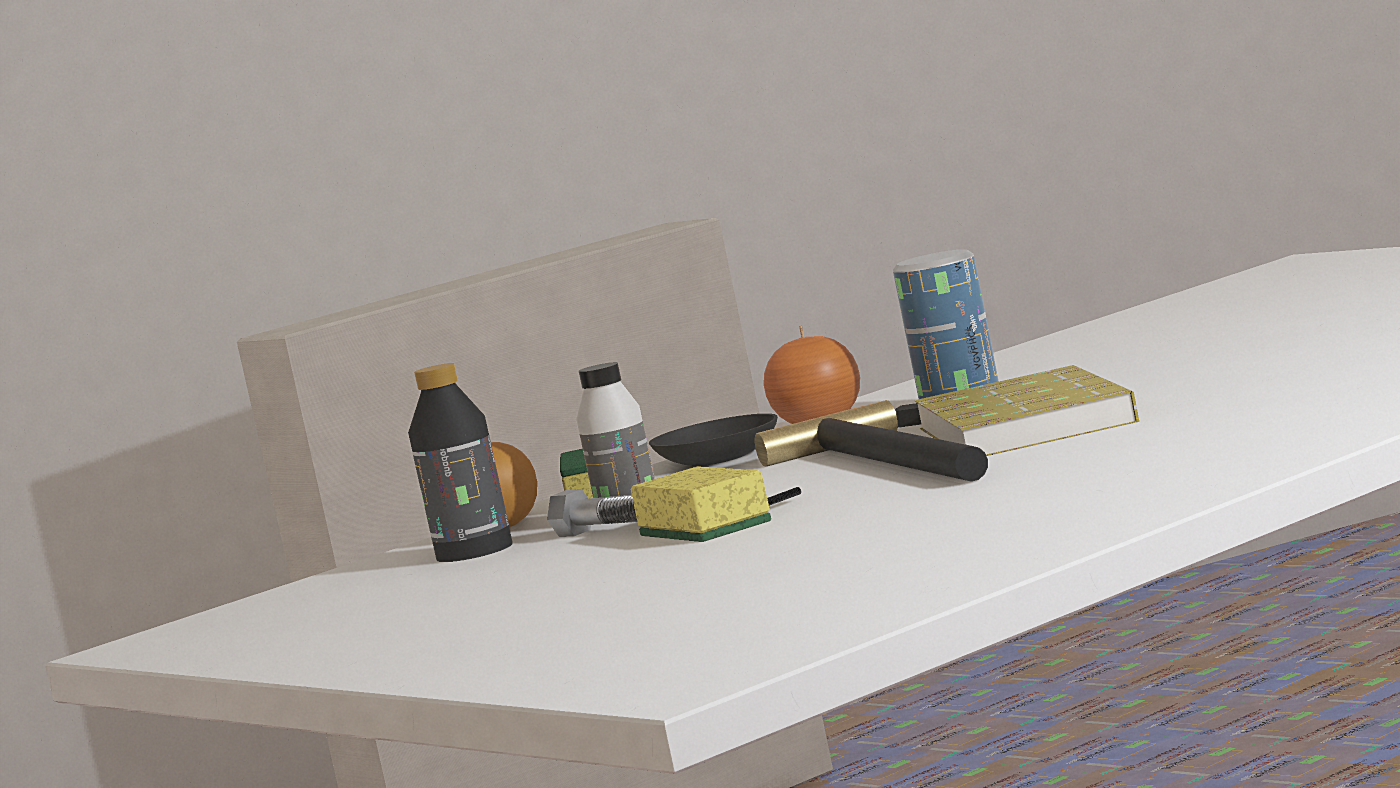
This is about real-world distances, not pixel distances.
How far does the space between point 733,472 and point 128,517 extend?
9.727ft

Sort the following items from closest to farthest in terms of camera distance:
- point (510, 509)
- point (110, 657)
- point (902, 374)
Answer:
point (110, 657), point (510, 509), point (902, 374)

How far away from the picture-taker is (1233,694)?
4.733m

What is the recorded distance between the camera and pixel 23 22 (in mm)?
5016

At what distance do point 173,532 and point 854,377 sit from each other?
265.9 centimetres

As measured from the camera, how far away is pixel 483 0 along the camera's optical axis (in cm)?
521.3

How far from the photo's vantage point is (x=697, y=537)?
2.264 metres

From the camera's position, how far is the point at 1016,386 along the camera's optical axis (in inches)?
98.92

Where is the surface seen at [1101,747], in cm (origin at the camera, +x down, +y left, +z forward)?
(49.7, -56.5, 459.6)

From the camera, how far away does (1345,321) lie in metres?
2.650

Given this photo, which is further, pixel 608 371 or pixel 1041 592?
pixel 608 371

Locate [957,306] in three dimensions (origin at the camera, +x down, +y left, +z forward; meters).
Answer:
(-0.069, -0.204, 2.591)

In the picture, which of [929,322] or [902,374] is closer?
[929,322]

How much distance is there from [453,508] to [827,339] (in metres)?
0.422

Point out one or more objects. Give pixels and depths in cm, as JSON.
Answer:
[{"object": "bottle", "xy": [611, 433], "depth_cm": 240.8}]

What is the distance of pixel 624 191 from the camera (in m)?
5.299

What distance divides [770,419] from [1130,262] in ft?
9.886

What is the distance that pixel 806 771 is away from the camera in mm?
4737
